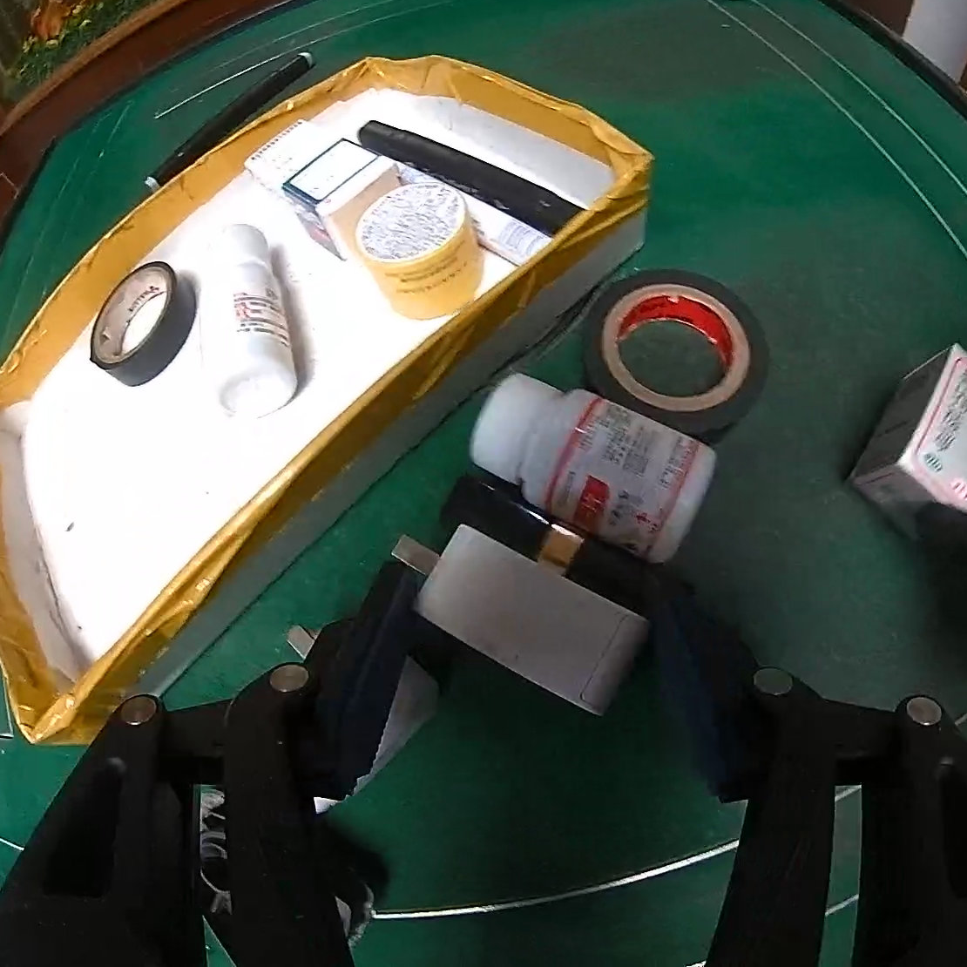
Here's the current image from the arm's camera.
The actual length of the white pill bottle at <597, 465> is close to 6cm.
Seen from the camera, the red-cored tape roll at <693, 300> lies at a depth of 17cm.
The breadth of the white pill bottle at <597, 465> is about 3cm.
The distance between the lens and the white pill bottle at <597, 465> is 13cm.
